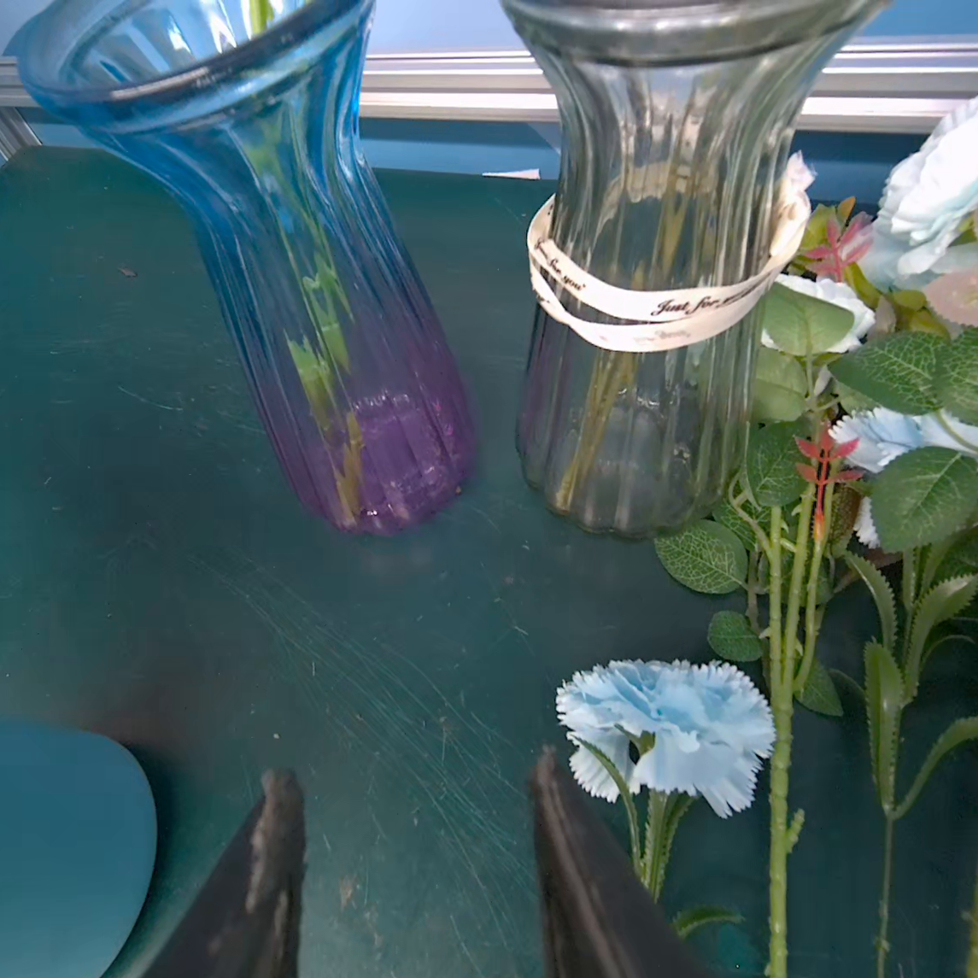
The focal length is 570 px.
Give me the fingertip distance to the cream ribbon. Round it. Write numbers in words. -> sixteen centimetres
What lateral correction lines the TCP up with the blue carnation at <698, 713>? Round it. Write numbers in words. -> right ten centimetres
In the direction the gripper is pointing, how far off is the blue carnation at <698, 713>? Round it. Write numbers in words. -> eight centimetres
